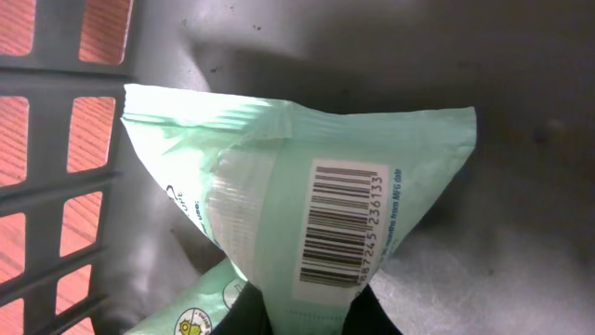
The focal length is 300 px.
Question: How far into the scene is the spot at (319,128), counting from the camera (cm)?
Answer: 8.3 centimeters

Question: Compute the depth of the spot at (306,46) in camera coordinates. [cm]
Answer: 9.0 centimeters

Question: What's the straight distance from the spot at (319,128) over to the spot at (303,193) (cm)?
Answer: 2.0 centimeters

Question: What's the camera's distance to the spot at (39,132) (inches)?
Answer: 3.2 inches

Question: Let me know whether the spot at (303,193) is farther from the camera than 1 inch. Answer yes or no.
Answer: yes

